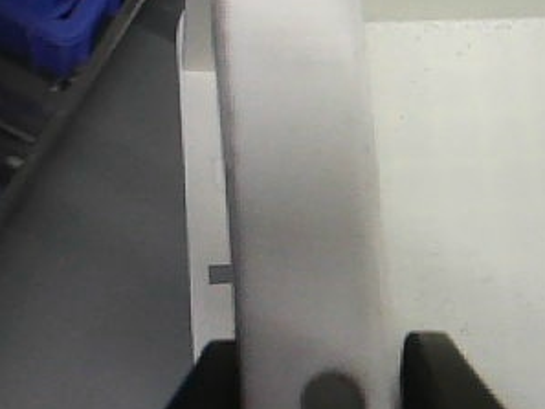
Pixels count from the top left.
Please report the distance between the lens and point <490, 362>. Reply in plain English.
The camera is separated from point <490, 362> by 12.5 inches.
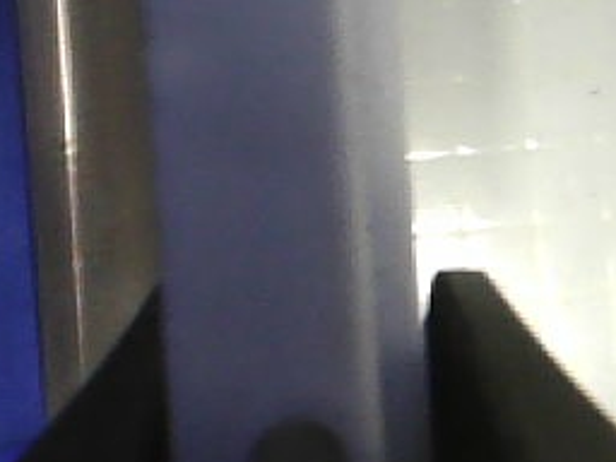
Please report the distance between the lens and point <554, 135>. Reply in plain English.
The camera is separated from point <554, 135> by 11.9 inches.
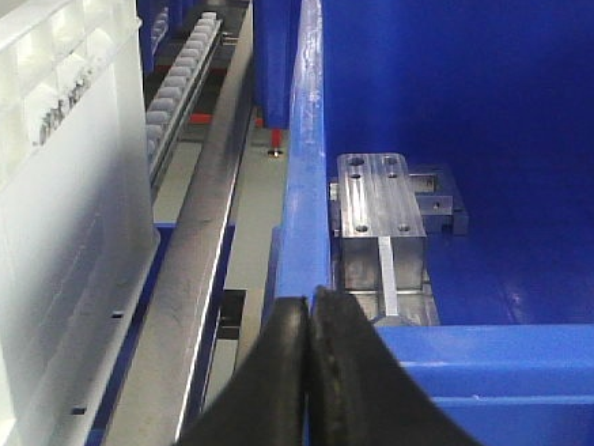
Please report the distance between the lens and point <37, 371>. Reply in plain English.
The camera is separated from point <37, 371> by 13.4 inches.
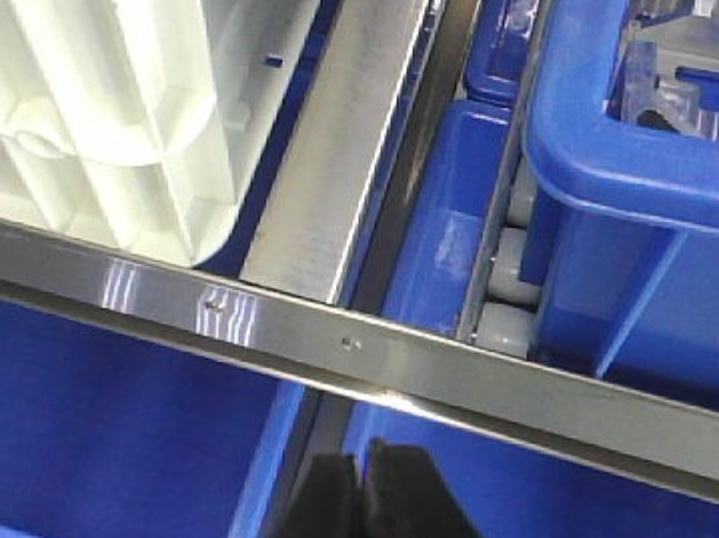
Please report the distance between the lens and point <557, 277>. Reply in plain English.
The camera is separated from point <557, 277> by 11.9 inches.
